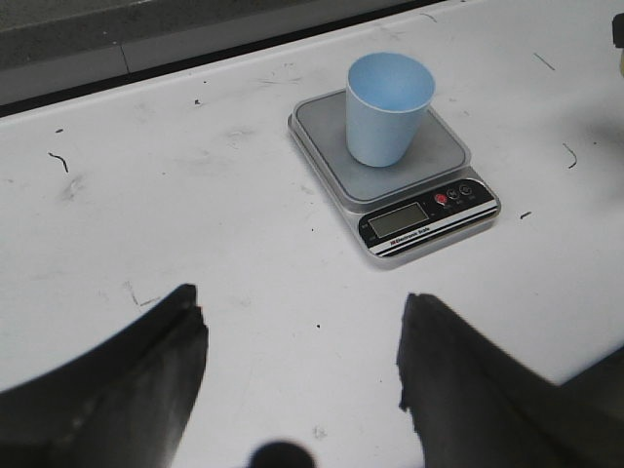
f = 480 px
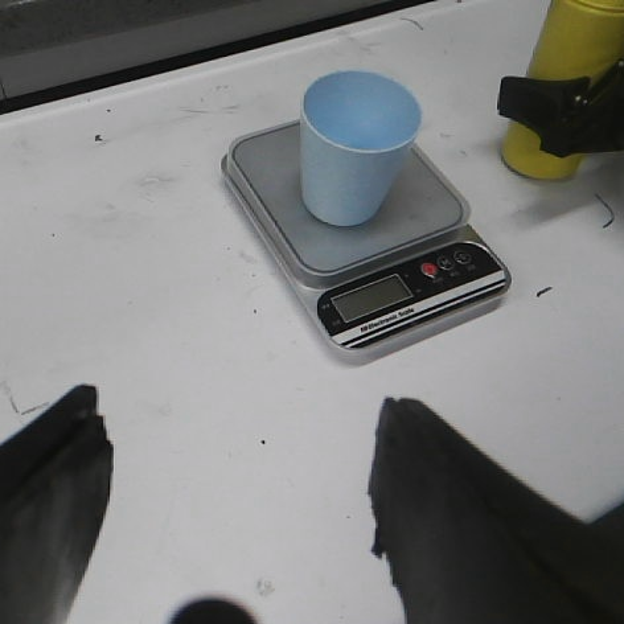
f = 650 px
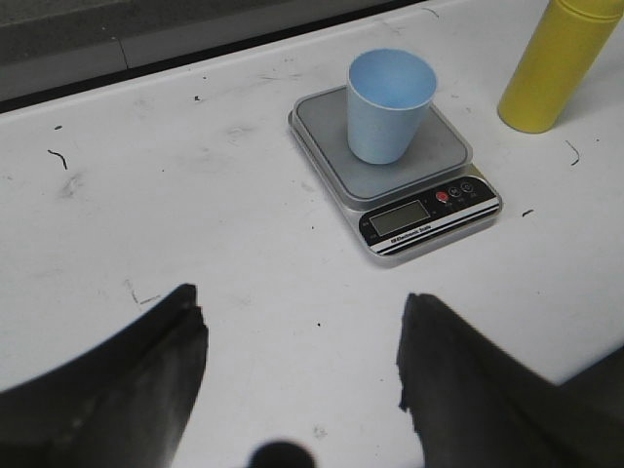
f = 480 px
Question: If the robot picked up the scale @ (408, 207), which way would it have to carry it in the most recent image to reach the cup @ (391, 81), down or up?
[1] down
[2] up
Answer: 2

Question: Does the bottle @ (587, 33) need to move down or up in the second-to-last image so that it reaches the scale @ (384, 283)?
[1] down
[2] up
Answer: 1

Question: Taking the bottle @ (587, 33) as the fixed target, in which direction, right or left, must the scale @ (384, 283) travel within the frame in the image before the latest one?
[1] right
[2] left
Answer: 1

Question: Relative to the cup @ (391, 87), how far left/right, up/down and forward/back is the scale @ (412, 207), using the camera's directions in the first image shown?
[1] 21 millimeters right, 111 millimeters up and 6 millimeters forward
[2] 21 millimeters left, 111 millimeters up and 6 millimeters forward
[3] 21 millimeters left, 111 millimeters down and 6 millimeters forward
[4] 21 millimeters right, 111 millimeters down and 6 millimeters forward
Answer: 4

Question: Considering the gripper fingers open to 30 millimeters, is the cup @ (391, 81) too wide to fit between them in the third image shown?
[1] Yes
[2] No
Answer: 1

